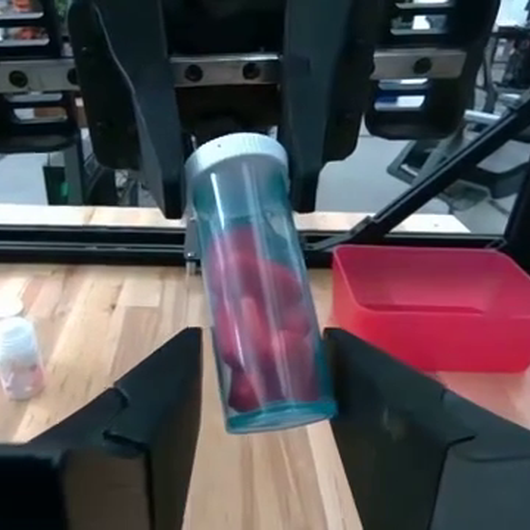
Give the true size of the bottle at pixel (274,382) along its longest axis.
Probably 6.6 cm.

